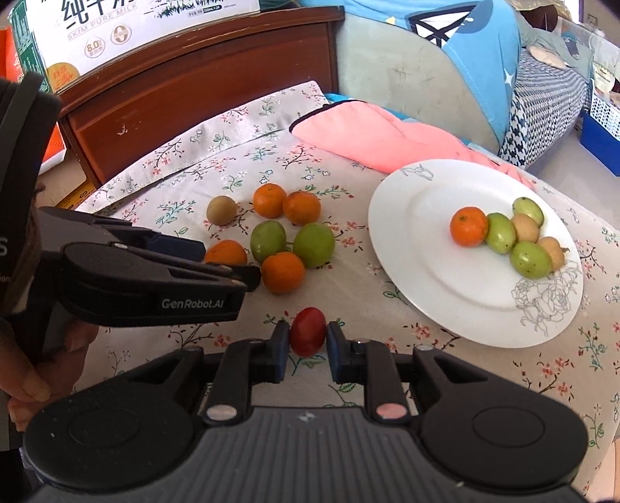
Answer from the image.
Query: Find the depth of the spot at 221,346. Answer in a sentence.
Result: The distance from the camera to the spot at 221,346 is 18.4 centimeters.
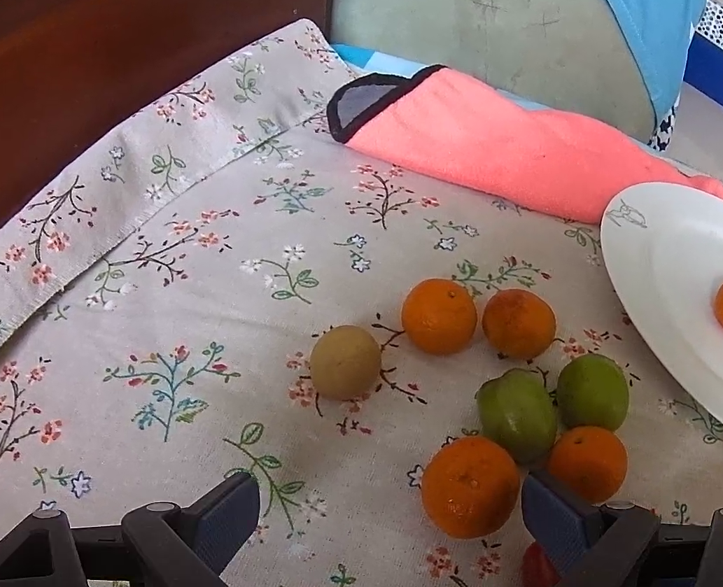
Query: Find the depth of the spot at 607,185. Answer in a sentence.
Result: The distance from the camera to the spot at 607,185 is 29.5 centimeters.
